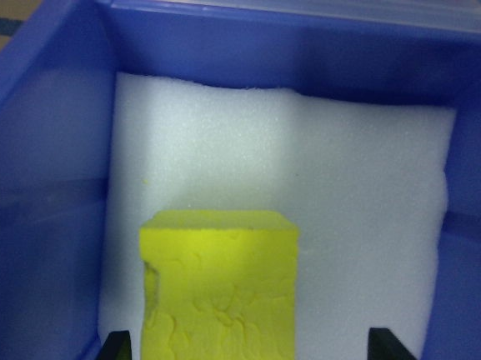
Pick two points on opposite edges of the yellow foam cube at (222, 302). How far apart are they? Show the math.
Physical size: about 5.6 cm
Opposite edges: (145, 302), (294, 303)
Size in the image = sqrt((294 - 145)^2 + (303 - 302)^2) = 149 px
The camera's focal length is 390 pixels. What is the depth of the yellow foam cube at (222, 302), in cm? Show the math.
Distance = focal length * physical size / size in the image = 390 * 5.6 / 149 = 14.7 cm
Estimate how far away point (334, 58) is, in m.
0.174
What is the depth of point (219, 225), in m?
0.151
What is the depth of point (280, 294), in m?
0.143
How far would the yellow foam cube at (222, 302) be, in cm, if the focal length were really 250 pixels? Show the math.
Distance = focal length * physical size / size in the image = 250 * 5.6 / 149 = 9.4 cm
